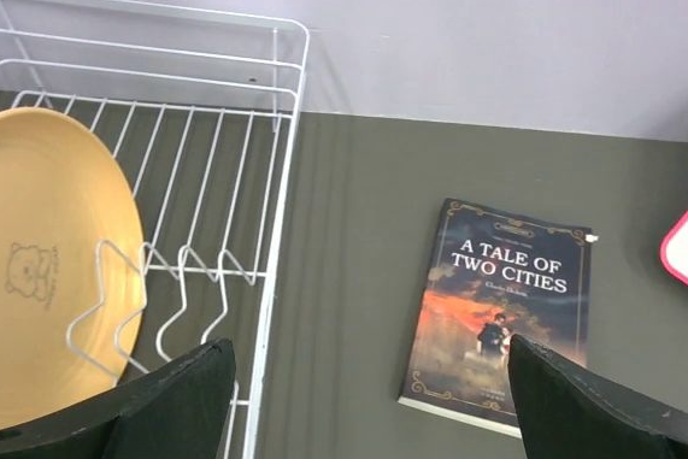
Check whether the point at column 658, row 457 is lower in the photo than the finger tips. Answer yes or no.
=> yes
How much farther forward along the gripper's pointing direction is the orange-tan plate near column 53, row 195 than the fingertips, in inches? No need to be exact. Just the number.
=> 6
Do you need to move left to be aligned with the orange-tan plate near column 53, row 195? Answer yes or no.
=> yes
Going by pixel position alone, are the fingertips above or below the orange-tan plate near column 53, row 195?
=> below
